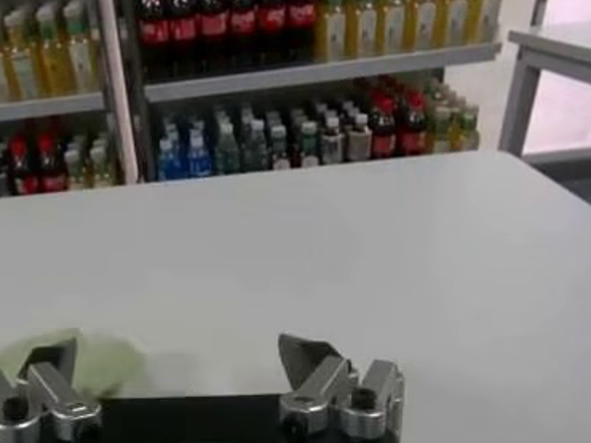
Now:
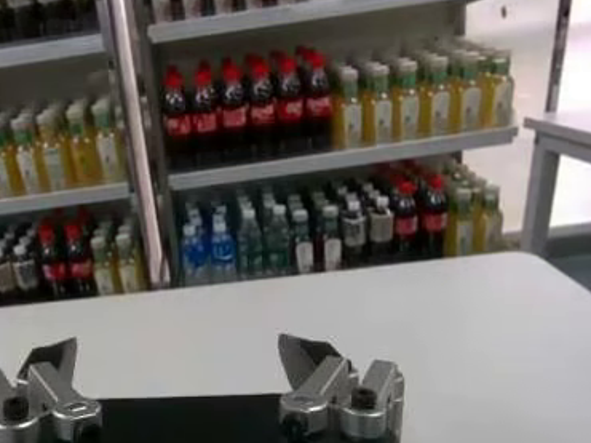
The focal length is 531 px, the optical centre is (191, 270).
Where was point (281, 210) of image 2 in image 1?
[260, 125]
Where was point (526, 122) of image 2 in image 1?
[510, 35]
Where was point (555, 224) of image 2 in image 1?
[529, 150]
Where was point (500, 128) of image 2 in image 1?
[485, 44]
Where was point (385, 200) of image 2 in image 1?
[364, 118]
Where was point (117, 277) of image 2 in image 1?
hidden
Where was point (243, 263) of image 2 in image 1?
hidden
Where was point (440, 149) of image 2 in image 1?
[422, 64]
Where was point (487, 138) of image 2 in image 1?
[471, 54]
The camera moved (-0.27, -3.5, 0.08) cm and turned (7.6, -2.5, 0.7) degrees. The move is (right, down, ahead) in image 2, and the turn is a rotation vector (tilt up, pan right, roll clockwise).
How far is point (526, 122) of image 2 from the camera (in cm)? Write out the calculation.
Match in image 1: (510, 35)
Lens distortion: small
Without the rotation = (510, 35) rotated by (-7.6, 2.5, -0.7) degrees = (523, 106)
Parallax in y = 106 − 122 = -16 px
Pixels from centre = 106 − 270 = -164 px
Depth = (focal length × move down − pixels from centre × move ahead) ÷ parallax = (531 × (-3.5) − (-164) × 0.08) ÷ (-16) = (-1858.5 − (-13.12)) ÷ (-16) = -1845.38 ÷ (-16) = 115.3 cm
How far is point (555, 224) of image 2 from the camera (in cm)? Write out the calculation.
Match in image 1: (529, 150)
Lens distortion: small
Without the rotation = (529, 150) rotated by (-7.6, 2.5, -0.7) degrees = (554, 216)
Parallax in y = 216 − 224 = -8 px, too small to triangulate
Estimated depth ≈ 208.1 cm
